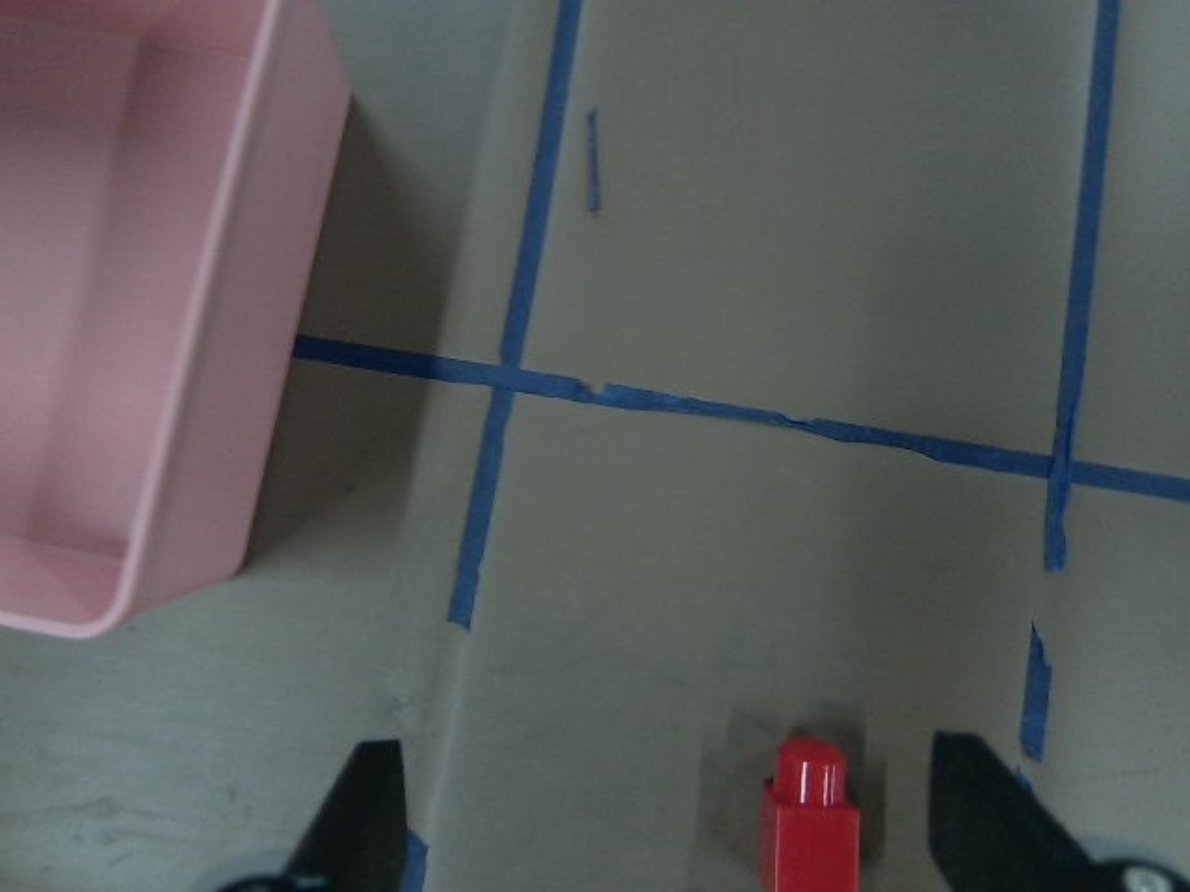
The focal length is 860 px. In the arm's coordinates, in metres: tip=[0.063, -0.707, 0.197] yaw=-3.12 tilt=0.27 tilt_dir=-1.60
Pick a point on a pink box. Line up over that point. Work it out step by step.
Pink box: pixel (171, 129)
Going straight down, the gripper lands at: (625, 664)
Gap right in the image ≈ -0.190 m
Gap up in the image ≈ 0.230 m
Image right, in the arm's axes = (cos(yaw), sin(yaw)) = (cos(-3.12), sin(-3.12)) = (-1.000, -0.022)
Image up, in the arm's axes = (-sin(yaw), cos(yaw)) = (0.022, -1.000)
Move = gap right × image right + gap up × image up = -0.190 × (-1.000, -0.022) + 0.230 × (0.022, -1.000) = (0.195, -0.226) m
New position = tip + move = (0.063, -0.707) + (0.195, -0.226) = (0.258, -0.933) m
Distance to move = √(0.195² + (-0.226)²) = 0.298 m
Lined up to begin with (within 0.02 m)? 0.298 ≥ 0.02, so no
